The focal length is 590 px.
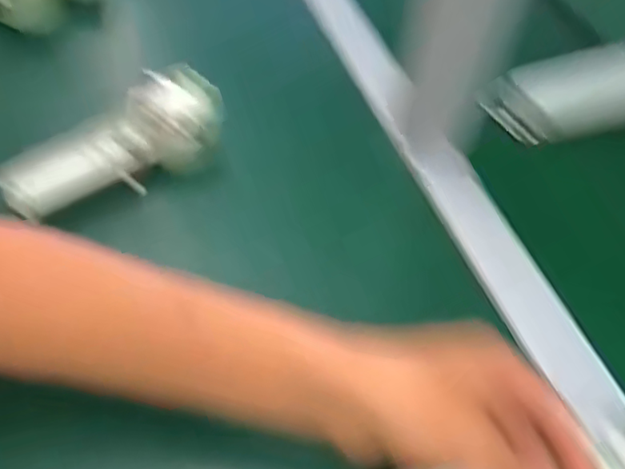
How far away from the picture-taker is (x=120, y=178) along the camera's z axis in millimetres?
429

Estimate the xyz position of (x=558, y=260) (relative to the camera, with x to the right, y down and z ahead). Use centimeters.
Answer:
(18.9, 1.9, 51.4)

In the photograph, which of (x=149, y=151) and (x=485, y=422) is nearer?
(x=485, y=422)

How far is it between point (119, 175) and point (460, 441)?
284mm

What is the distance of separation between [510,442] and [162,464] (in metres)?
0.283

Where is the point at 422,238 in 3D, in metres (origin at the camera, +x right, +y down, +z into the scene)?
(0.162, 0.004, 0.961)

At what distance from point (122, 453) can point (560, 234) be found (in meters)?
0.390

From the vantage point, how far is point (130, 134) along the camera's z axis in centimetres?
45.2

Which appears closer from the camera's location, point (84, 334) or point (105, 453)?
point (84, 334)

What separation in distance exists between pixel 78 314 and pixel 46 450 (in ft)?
0.712

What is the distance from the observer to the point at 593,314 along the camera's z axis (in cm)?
51.6

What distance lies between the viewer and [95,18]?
24.92 inches

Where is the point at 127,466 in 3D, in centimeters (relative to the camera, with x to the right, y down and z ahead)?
(-15.2, 18.8, 47.2)

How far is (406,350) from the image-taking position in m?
0.304

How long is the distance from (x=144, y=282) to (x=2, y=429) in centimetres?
25.1

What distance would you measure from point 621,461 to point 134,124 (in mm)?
380

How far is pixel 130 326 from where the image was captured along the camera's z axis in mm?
304

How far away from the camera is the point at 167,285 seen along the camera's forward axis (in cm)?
29.7

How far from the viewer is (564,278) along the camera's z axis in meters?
0.516

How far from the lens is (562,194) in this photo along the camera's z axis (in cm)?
50.0
